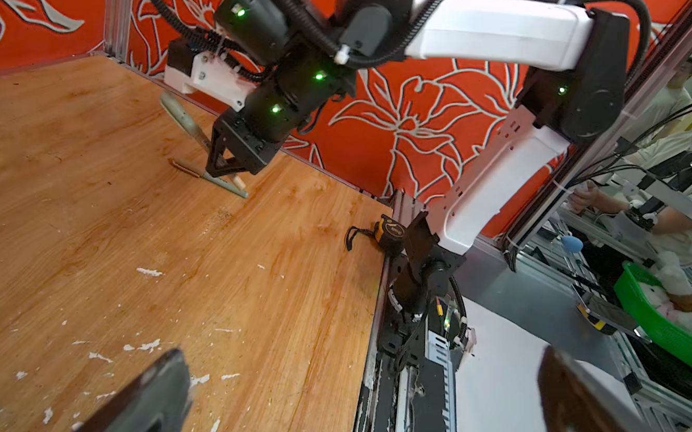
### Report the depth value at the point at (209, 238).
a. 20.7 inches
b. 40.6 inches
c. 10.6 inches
a

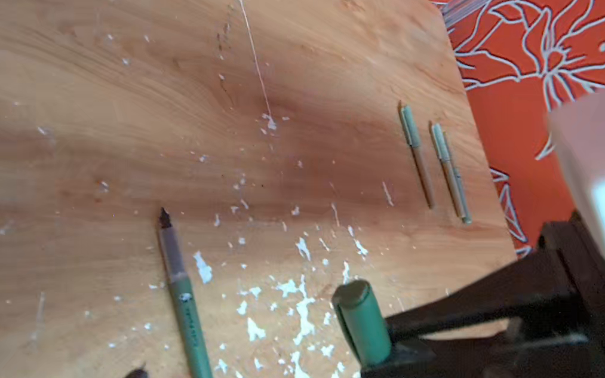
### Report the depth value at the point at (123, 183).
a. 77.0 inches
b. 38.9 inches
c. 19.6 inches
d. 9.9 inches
d

